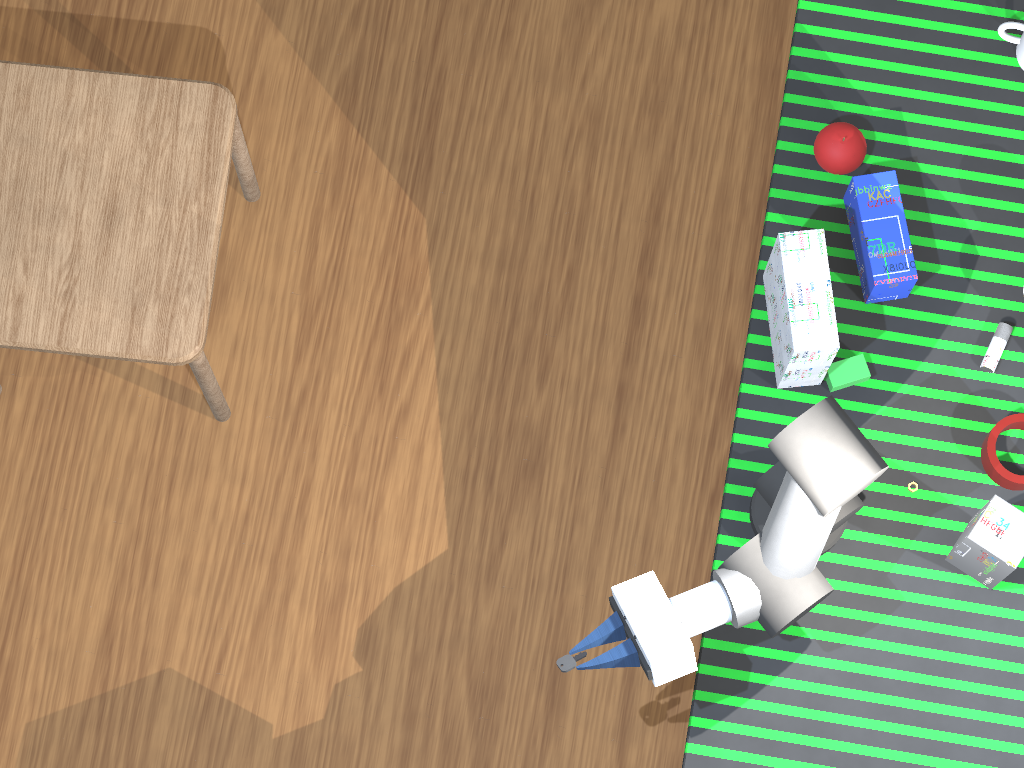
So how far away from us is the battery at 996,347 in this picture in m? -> 3.58m.
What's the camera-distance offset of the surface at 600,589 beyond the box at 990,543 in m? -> 0.80m.
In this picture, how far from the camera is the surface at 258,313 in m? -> 4.26m.
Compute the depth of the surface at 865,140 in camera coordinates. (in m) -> 3.63m.
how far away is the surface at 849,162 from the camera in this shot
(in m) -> 3.60m.
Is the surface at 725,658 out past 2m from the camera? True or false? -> True.
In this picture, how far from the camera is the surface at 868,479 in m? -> 3.08m.
